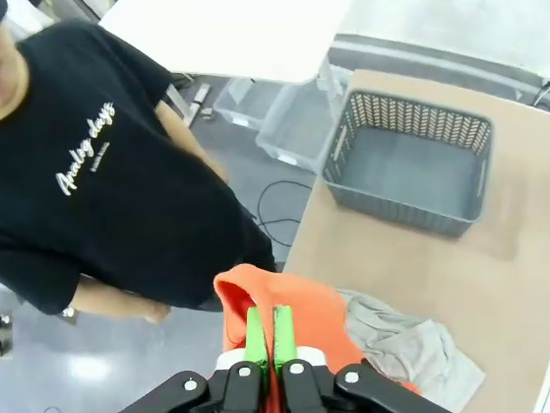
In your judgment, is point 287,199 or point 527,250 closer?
point 527,250

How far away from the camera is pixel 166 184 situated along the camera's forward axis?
0.637 meters

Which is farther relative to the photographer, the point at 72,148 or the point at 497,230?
the point at 497,230

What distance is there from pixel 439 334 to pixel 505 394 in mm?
198

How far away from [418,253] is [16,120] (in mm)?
725

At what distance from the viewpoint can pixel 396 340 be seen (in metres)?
0.589

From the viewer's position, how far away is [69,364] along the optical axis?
5.872 ft

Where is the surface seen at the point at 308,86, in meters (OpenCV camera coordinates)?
(0.191, -0.682, 1.939)

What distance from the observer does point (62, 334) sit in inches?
74.15

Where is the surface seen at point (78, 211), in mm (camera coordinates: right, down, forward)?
(-300, 6, 487)

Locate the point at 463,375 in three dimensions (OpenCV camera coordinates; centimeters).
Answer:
(35.0, 30.7, 53.8)

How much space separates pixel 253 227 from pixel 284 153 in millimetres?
771

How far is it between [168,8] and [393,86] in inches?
39.28

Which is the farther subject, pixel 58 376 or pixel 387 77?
pixel 58 376

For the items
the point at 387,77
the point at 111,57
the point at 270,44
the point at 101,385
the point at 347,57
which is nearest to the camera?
the point at 111,57

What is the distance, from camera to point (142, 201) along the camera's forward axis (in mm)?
590

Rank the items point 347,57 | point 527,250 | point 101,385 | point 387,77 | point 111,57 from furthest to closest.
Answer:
point 347,57 > point 101,385 > point 387,77 > point 527,250 > point 111,57

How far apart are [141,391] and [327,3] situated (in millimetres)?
1938

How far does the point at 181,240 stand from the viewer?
0.695 meters

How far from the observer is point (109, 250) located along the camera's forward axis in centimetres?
56.2

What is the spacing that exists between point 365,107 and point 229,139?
137.5 cm

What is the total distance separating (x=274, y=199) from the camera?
1784mm

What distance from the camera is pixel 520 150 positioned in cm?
66.2
